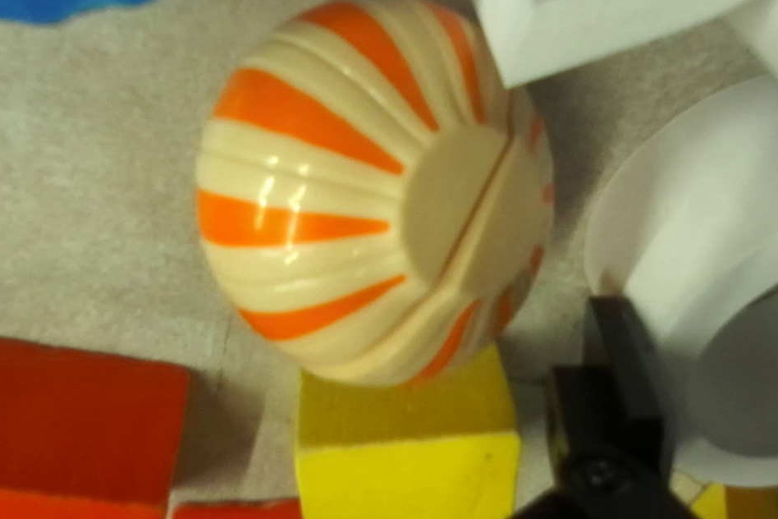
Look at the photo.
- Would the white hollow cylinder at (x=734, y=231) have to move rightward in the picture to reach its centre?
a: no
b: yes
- a
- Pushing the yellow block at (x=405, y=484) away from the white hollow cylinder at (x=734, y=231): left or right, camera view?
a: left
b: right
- a
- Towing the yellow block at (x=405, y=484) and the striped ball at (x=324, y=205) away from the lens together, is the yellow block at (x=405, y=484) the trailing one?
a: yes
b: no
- b
